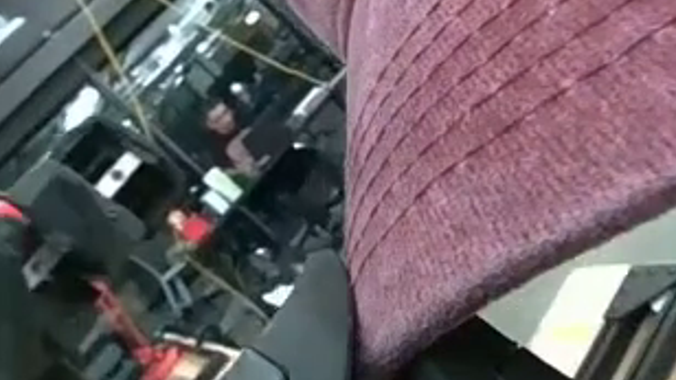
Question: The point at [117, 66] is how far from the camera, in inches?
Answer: 172.0 inches

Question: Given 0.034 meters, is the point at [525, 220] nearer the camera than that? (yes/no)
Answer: no

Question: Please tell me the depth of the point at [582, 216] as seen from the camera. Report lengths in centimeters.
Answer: 7.2 centimeters

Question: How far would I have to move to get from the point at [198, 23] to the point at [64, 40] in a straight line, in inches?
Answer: 33.1 inches

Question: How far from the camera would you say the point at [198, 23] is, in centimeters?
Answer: 457.5 centimeters

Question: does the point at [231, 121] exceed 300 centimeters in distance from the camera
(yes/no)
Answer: yes

